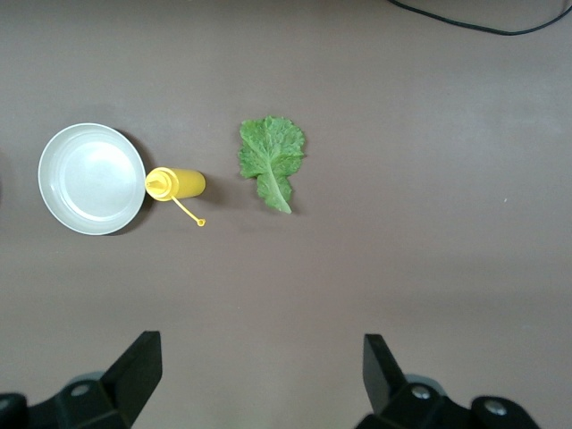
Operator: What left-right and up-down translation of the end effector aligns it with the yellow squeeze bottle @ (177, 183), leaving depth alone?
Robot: left by 14.3 centimetres and up by 6.7 centimetres
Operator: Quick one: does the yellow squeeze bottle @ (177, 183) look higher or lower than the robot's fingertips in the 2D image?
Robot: higher
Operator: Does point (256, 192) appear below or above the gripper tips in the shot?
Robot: above
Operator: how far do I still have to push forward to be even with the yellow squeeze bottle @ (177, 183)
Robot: 33.7 centimetres
